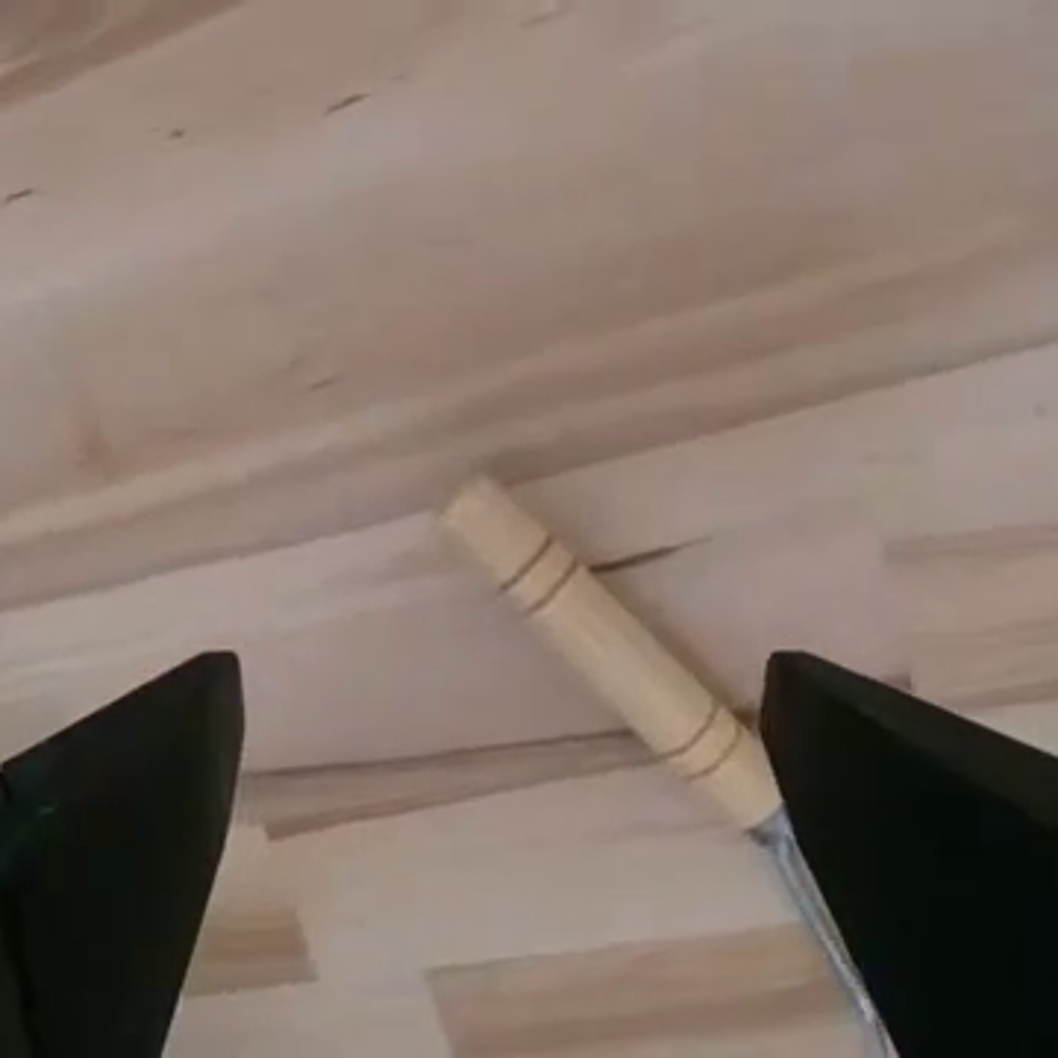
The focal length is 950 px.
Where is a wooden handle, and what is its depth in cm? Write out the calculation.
Position in the image: (689, 724)
Endpoints: (454, 497), (775, 812)
Size in the image = √((775 − 454)² + (812 − 497)²) = 450 px
True size ≈ 9.1 cm
Distance = focal length × true size / size in the image = 950 × 9.1 / 450 = 19.2 cm
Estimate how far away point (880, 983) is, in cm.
8.6
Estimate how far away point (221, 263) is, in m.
0.203
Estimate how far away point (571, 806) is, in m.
0.216
